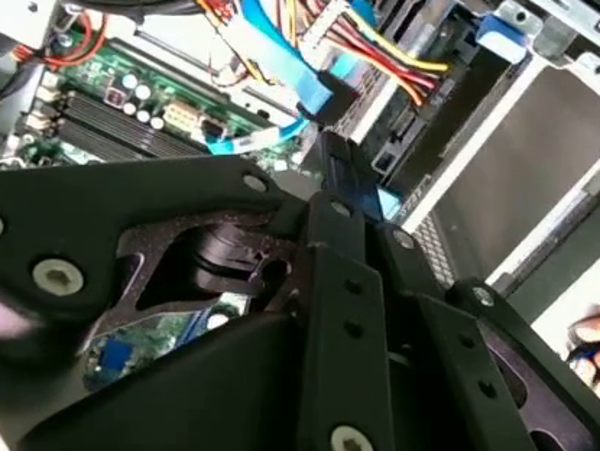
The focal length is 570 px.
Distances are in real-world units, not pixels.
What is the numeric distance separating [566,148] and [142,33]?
0.806 ft

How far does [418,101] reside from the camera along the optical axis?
20.4cm

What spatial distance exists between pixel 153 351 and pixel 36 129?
0.211m

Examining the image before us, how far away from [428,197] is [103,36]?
0.685 ft

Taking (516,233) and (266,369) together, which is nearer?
(266,369)

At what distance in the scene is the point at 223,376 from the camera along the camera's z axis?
76mm

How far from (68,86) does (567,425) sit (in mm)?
333

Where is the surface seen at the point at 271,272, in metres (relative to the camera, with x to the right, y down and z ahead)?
(-0.006, 0.009, 0.116)

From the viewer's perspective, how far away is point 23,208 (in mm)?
77

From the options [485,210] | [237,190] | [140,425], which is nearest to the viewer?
[140,425]

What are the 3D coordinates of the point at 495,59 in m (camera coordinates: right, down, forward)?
(0.070, -0.059, 0.202)

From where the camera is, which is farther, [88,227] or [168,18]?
[168,18]

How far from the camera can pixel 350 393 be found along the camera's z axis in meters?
0.072

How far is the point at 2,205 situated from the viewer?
0.247 feet

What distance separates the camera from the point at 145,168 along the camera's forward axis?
99 millimetres

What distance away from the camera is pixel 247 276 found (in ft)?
0.377

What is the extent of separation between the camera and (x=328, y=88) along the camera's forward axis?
0.156m

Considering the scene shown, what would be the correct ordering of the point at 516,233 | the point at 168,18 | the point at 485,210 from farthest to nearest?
the point at 168,18
the point at 485,210
the point at 516,233

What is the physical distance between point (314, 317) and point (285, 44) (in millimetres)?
102

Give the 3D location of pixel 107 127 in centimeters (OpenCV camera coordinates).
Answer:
(-12.1, -6.2, 35.8)

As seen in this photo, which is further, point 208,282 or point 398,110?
point 398,110

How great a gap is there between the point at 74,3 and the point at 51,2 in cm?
8.9

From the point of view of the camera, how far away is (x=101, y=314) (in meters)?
0.071
